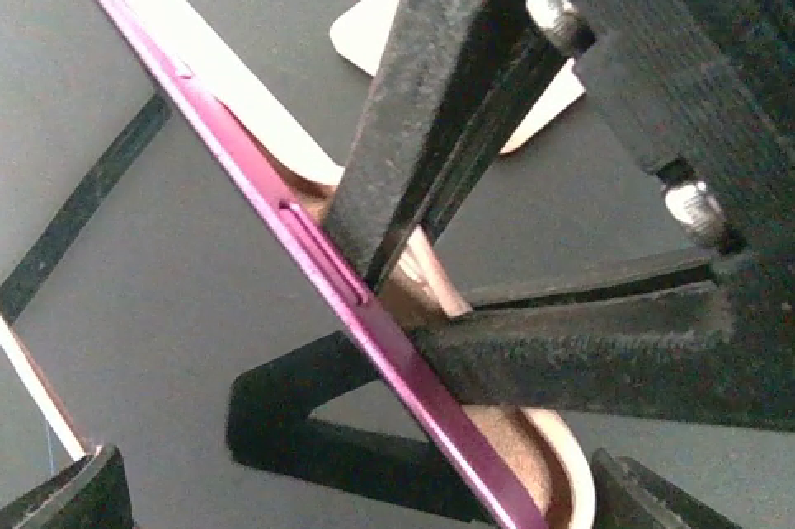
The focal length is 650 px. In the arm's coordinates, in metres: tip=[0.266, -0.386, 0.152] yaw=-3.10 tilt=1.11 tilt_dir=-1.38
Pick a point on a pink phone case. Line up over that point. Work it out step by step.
Pink phone case: at (366, 320)
Going straight down, the gripper lands at: (355, 492)
Gap right in the picture ≈ 0.009 m
Gap up in the picture ≈ 0.015 m
Picture right, in the arm's axes = (cos(yaw), sin(yaw)) = (cos(-3.10), sin(-3.10)) = (-0.999, -0.042)
Picture up, in the arm's axes = (-sin(yaw), cos(yaw)) = (0.042, -0.999)
Move = gap right × picture right + gap up × picture up = 0.009 × (-0.999, -0.042) + 0.015 × (0.042, -0.999) = (-0.008, -0.015) m
Goal = tip + move = (0.266, -0.386) + (-0.008, -0.015) = (0.258, -0.401) m
Length of the move = √((-0.008)² + (-0.015)²) = 0.017 m
Lined up to begin with (within 0.02 m)? 0.017 < 0.02, so yes
